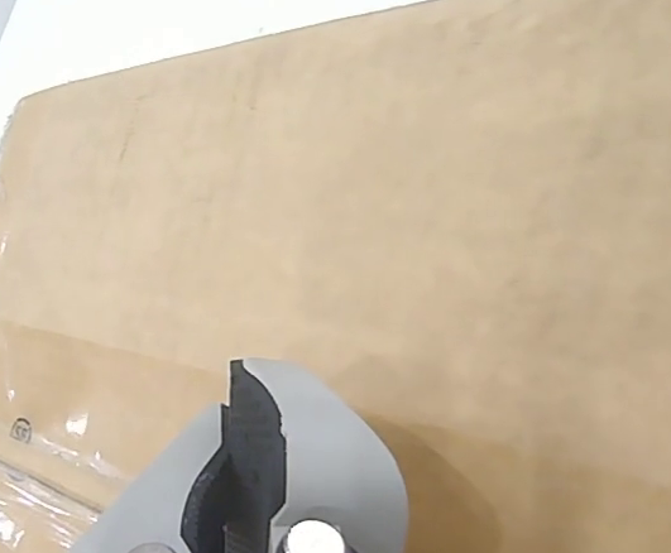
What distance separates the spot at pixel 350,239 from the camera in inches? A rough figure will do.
Around 7 inches
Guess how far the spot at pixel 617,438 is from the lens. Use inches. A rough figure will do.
Around 5 inches
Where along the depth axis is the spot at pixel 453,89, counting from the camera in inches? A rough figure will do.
Around 7 inches
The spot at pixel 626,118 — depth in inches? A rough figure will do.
Around 6 inches
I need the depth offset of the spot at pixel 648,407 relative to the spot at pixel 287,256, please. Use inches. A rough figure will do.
Around -2 inches
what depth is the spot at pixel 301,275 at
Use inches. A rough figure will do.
Around 7 inches
